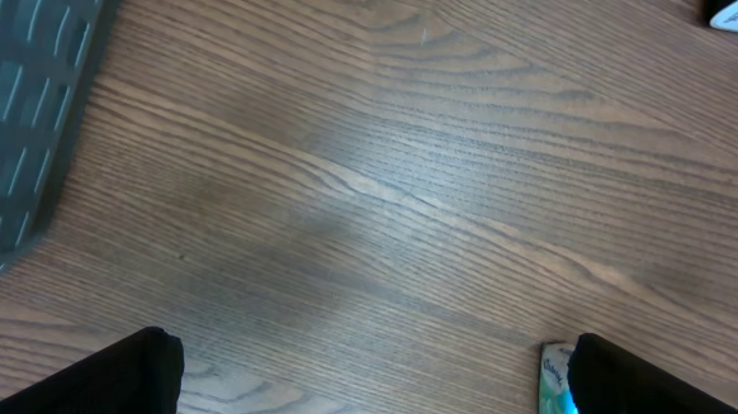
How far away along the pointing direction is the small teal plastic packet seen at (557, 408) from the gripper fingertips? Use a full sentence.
In the pointing direction, the distance still to close between the jaws and the small teal plastic packet seen at (557, 408) is 129mm.

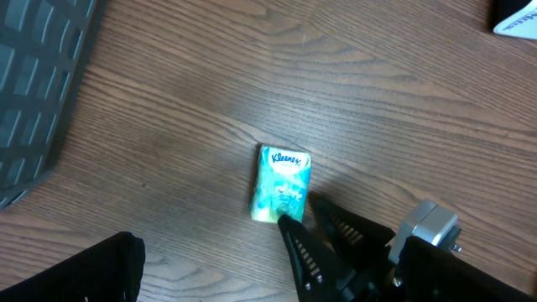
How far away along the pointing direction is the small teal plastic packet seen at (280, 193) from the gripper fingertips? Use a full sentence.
In the pointing direction, the distance still to close between the jaws and the small teal plastic packet seen at (280, 193) is 153mm.

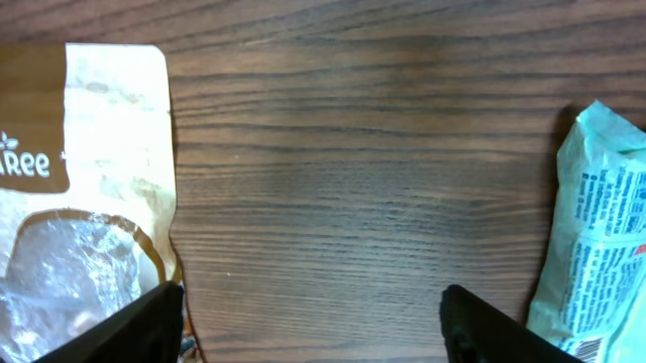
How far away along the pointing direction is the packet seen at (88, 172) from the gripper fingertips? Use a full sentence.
In the pointing direction, the distance still to close between the jaws and the packet seen at (88, 172) is 87mm.

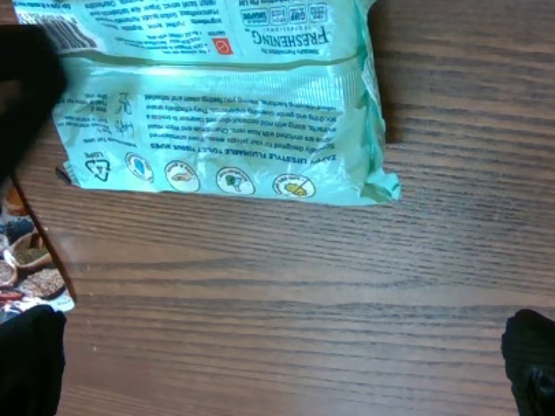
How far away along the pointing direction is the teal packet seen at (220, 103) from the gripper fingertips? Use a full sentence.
In the pointing direction, the distance still to close between the jaws and the teal packet seen at (220, 103) is 52mm.

